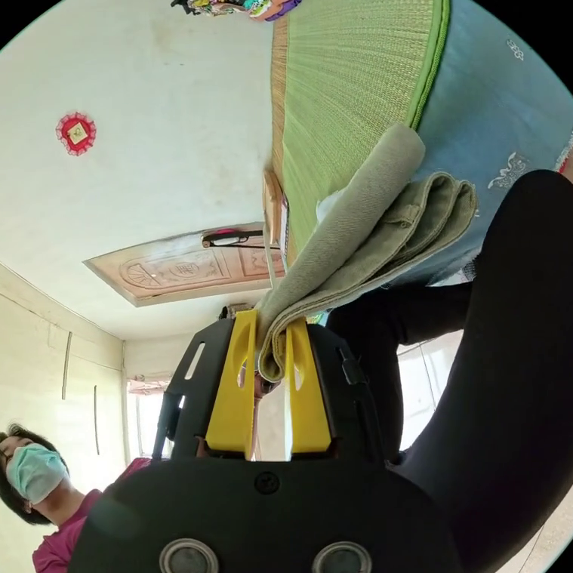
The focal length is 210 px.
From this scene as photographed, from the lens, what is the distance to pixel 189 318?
10.071ft

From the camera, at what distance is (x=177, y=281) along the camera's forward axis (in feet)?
7.708

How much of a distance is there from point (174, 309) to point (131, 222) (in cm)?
162.2

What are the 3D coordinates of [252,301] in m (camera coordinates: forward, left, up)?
(2.897, 0.468, -0.203)

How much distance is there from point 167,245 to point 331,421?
2.085 metres

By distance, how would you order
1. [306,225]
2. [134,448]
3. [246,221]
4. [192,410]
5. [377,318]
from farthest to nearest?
[134,448] > [246,221] > [306,225] > [377,318] > [192,410]

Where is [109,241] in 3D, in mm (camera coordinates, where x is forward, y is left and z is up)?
(1480, 1542, 471)

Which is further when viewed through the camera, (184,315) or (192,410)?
(184,315)

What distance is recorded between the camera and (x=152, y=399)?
3.171 meters

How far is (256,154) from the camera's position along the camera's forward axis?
1.212 metres

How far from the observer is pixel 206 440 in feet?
0.169

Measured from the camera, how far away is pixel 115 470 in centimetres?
197.9

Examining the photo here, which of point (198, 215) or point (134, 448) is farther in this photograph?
point (134, 448)

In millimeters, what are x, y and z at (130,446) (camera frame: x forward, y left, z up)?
(2605, 3013, -2977)

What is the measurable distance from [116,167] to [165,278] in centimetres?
147.2

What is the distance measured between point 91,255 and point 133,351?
263.7cm

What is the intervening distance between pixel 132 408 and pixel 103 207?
3800 millimetres

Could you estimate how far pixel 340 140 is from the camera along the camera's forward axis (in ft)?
1.363

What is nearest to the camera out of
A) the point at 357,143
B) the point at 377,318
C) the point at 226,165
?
the point at 357,143

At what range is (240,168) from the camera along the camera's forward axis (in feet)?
4.199

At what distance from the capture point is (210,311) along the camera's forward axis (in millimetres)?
2962

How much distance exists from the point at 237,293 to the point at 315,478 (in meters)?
2.685

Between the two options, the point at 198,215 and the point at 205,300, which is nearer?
the point at 198,215
